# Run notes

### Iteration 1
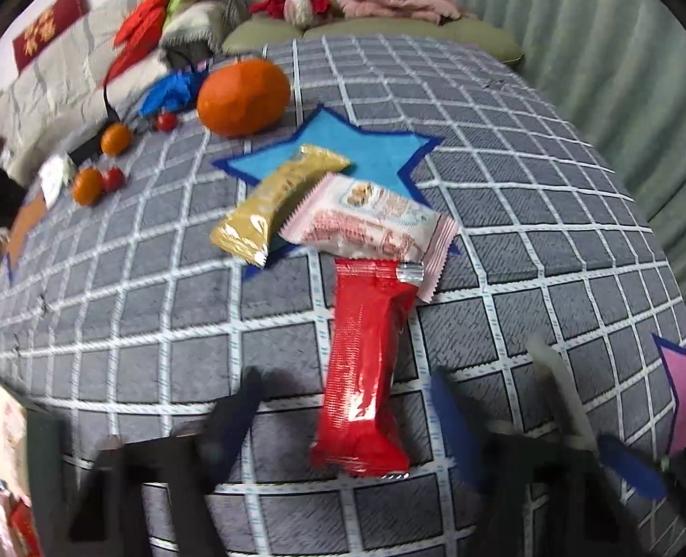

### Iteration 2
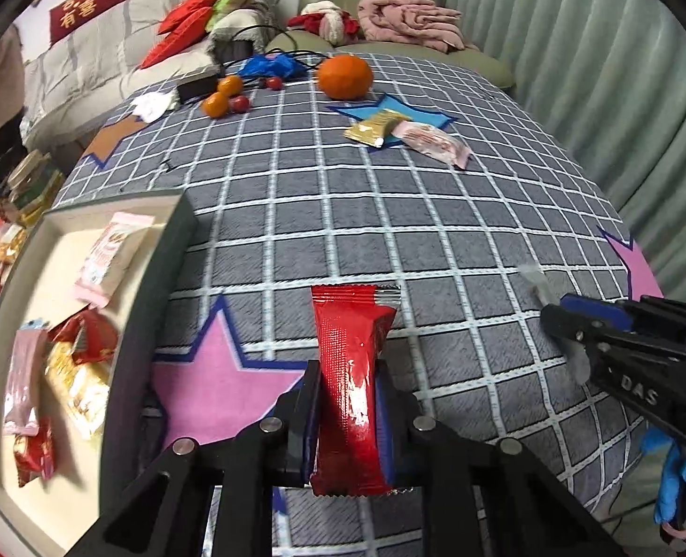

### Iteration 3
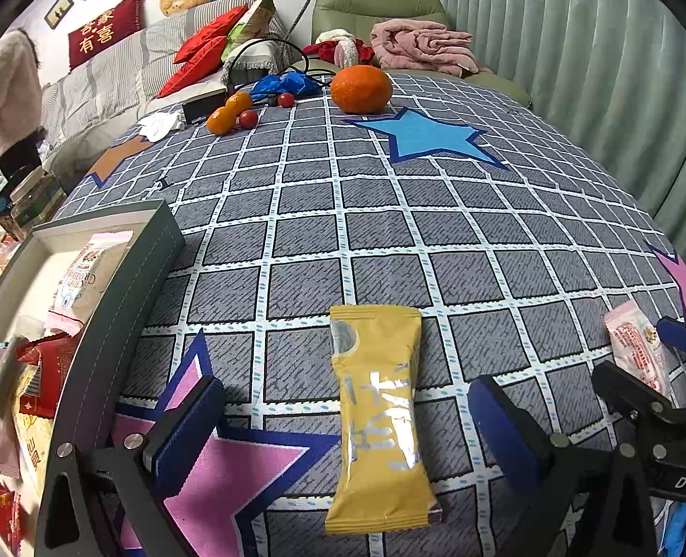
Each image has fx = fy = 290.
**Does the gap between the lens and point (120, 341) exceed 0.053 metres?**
yes

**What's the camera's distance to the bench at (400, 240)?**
0.159 metres

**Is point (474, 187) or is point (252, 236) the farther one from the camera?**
point (474, 187)

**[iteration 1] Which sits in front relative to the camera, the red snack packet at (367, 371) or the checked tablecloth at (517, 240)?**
the red snack packet

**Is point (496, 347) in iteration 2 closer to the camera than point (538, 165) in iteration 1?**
yes

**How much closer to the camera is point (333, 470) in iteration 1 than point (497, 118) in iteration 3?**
0.234 metres

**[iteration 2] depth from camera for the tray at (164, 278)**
0.156 metres

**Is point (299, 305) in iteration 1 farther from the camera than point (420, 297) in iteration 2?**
no

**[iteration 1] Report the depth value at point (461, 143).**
0.193 metres

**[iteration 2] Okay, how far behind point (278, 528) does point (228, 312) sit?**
0.065 metres

